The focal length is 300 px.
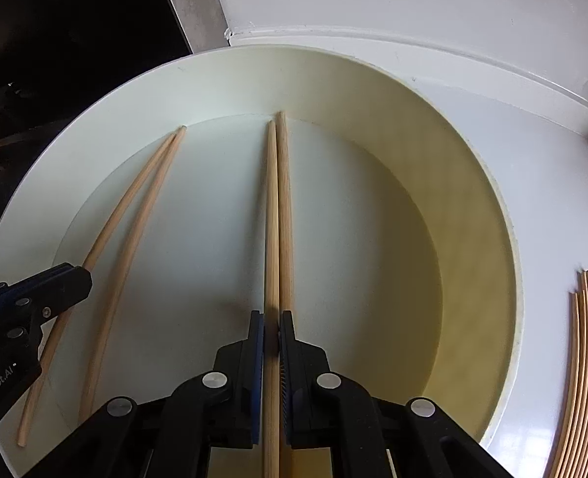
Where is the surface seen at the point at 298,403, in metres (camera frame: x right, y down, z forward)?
(0.002, 0.043, 0.071)

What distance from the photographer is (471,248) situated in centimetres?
11.8

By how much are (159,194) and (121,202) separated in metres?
0.031

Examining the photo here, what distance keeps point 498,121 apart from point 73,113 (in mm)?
501

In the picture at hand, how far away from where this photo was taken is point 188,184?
191 mm

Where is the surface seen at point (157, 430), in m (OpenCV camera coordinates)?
(-0.033, 0.047, 0.058)

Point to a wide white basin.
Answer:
(506, 232)

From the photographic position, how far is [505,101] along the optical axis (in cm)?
24.0

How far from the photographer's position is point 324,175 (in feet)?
0.595

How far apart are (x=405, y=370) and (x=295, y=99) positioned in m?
0.178

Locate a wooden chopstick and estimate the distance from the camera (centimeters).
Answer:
(270,232), 16.1 centimeters

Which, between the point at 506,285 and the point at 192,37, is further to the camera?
the point at 192,37

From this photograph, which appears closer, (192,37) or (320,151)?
(320,151)

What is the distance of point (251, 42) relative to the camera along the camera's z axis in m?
0.269

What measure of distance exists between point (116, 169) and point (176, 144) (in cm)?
5.8

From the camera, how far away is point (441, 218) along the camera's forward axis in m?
0.143

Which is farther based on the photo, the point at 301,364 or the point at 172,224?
the point at 172,224

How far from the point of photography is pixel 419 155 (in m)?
0.147

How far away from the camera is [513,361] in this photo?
0.235 ft
